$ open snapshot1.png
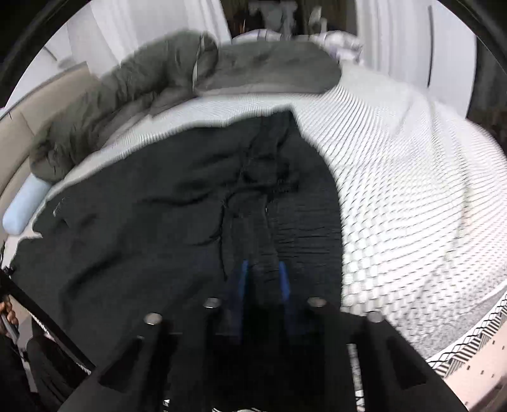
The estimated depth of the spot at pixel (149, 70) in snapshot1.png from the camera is sixty centimetres.
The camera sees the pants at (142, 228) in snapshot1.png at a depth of eighteen centimetres.
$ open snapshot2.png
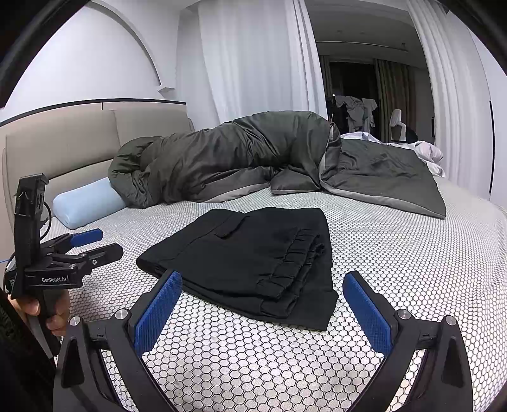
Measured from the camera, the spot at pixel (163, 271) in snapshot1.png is fifteen centimetres away.
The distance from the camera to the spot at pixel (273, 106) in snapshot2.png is one hundred seventy-nine centimetres.
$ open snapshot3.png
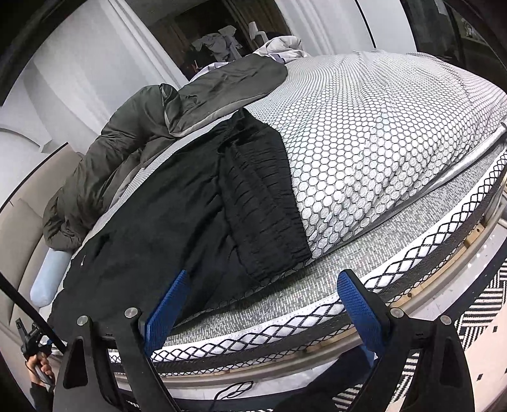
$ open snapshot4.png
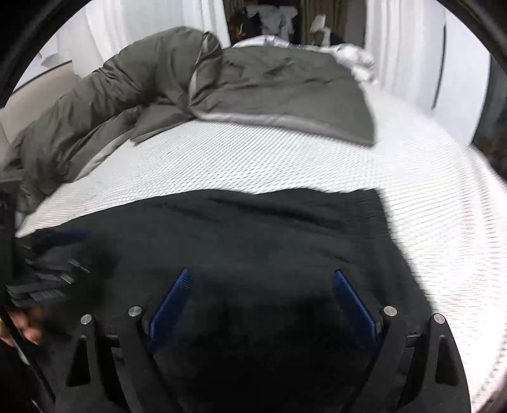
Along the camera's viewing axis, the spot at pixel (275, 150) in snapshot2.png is eighty-four centimetres out.
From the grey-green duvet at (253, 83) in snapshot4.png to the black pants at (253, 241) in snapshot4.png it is fifty-four centimetres.
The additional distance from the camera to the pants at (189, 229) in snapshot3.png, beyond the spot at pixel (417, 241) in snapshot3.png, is eight centimetres.
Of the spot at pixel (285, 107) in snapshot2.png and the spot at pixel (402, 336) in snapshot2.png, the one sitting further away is the spot at pixel (285, 107) in snapshot2.png.
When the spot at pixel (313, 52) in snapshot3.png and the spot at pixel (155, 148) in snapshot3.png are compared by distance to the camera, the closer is the spot at pixel (155, 148) in snapshot3.png.
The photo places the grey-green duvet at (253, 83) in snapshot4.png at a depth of fifty-two centimetres.
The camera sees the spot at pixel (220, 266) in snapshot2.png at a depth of thirty centimetres.
